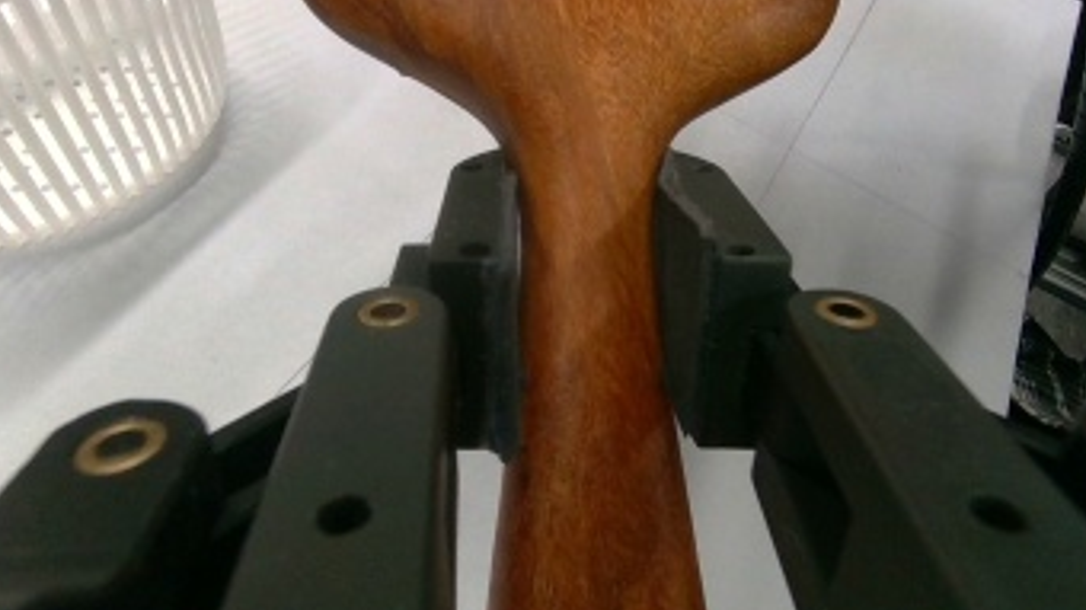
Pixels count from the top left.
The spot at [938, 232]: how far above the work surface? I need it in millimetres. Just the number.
0
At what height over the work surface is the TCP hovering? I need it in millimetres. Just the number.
110
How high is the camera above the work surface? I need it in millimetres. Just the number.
194
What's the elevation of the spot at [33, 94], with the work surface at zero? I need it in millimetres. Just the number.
58
